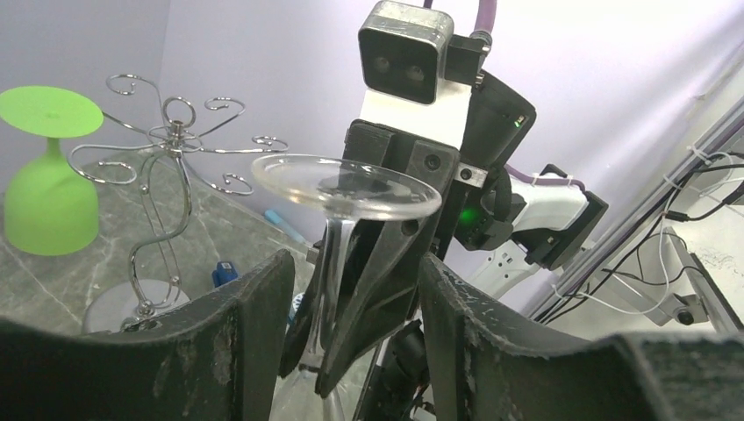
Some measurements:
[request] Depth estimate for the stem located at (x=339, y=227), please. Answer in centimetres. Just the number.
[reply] 15.5
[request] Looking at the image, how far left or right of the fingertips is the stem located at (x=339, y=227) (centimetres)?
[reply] 0.7 to the left
